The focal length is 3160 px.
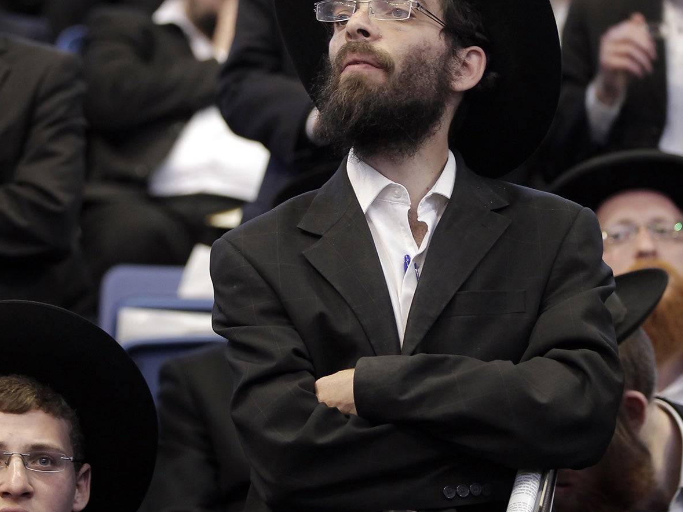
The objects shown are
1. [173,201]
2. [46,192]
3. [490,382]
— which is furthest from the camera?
[173,201]

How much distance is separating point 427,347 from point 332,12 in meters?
1.13

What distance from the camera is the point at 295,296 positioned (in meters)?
7.02

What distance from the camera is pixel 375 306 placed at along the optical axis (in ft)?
22.9

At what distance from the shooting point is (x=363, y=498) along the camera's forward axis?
258 inches

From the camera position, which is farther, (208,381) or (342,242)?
(208,381)

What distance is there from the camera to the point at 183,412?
10.4 m

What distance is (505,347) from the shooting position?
23.1 feet

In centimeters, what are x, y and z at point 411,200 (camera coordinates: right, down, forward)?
(17, -13, 752)

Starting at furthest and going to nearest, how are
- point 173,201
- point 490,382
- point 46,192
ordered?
point 173,201 → point 46,192 → point 490,382

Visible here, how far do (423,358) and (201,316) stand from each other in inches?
181

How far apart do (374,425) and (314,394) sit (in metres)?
0.20

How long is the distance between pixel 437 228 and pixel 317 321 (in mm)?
421

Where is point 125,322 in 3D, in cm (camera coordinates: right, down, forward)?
(-76, 23, 1112)

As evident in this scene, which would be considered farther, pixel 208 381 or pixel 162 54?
pixel 162 54

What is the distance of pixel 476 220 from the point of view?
7.29 metres

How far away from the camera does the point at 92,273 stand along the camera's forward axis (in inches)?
536

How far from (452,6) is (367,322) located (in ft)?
3.78

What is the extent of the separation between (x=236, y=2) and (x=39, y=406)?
767cm

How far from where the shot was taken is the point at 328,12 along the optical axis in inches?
304

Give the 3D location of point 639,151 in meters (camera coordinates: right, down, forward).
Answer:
(1.00, -0.35, 10.56)

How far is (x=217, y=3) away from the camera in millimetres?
15817
